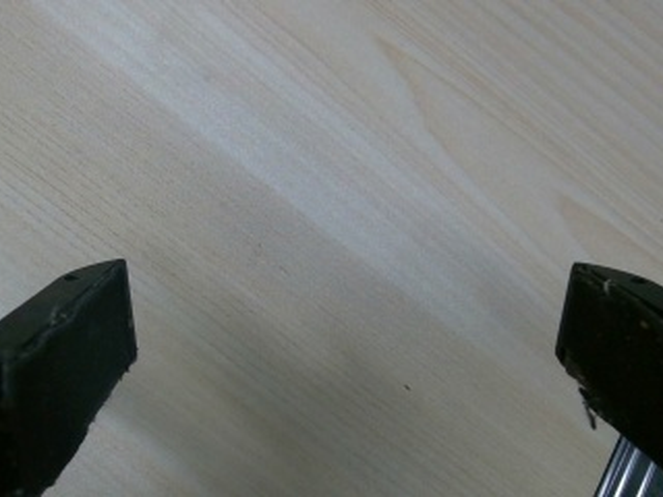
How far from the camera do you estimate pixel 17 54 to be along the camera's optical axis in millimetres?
129

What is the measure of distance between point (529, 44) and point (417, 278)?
10.7 cm

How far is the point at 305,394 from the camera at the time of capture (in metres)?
0.13

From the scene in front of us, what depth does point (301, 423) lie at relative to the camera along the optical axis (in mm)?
128

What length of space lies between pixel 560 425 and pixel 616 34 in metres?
0.16

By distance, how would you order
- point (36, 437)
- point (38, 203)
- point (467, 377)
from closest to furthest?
1. point (36, 437)
2. point (38, 203)
3. point (467, 377)

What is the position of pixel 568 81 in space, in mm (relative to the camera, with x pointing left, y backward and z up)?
(-92, -179, 65)

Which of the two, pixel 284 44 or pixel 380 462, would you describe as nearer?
pixel 380 462

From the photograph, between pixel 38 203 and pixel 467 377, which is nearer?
pixel 38 203

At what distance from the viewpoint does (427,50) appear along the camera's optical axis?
16.6 cm

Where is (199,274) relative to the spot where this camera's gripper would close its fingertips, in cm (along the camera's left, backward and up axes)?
(4.1, -1.7, -0.1)

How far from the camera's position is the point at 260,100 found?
145 millimetres

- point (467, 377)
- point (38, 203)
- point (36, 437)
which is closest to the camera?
point (36, 437)

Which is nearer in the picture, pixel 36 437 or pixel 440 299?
pixel 36 437

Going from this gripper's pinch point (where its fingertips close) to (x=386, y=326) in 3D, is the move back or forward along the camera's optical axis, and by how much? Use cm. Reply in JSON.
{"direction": "forward", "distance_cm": 2.7}

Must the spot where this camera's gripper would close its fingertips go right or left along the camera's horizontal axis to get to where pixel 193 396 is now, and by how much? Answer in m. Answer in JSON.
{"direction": "left", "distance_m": 0.040}

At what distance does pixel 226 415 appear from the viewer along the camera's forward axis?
4.85 inches

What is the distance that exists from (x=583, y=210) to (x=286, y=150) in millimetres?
109

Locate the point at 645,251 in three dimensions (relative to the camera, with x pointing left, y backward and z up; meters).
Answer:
(-0.115, -0.170, -0.001)

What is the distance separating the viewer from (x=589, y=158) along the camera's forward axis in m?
0.17

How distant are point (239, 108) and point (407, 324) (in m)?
0.09

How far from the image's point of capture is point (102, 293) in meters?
0.08

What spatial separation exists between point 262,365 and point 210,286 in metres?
0.03

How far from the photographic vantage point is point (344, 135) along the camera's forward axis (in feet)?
0.49

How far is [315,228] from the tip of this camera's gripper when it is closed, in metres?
0.03

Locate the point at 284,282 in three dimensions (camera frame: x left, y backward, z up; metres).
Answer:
(0.014, -0.135, -0.010)

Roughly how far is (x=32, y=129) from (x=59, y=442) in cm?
9.9
